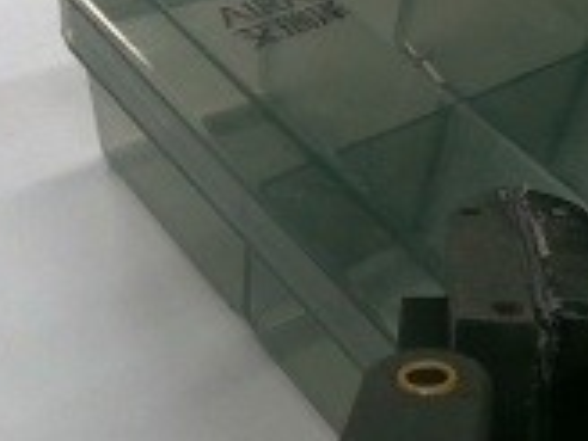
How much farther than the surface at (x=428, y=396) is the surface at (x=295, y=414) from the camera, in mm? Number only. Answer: 86
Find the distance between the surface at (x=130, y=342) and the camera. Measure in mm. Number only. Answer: 162
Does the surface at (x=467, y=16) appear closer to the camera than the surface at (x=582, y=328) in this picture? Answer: No.
